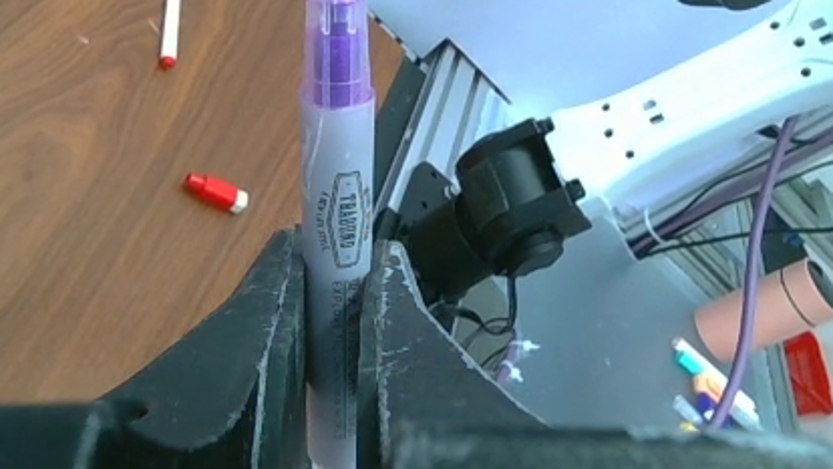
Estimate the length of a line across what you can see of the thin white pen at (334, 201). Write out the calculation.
Physical span ≈ 1.0 cm
Opposite edges: (302, 201), (371, 201)
Span in the image = 371 − 302 = 69 px
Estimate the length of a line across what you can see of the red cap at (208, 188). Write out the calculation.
Physical span ≈ 4.3 cm
Opposite edges: (185, 176), (246, 207)
Span in the image = √((246 − 185)² + (207 − 176)²) = 68 px
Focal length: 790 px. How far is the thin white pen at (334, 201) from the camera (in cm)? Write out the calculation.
Depth = focal length × physical span / span in the image = 790 × 1.0 / 69 = 11.4 cm
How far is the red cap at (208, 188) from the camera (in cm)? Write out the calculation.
Depth = focal length × physical span / span in the image = 790 × 4.3 / 68 = 50.0 cm
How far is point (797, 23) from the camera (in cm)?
46.0
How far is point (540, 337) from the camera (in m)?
0.647
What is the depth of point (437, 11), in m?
0.811
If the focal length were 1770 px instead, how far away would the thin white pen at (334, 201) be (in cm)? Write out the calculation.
Depth = focal length × physical span / span in the image = 1770 × 1.0 / 69 = 25.7 cm
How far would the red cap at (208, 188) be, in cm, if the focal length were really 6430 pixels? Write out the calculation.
Depth = focal length × physical span / span in the image = 6430 × 4.3 / 68 = 406.6 cm
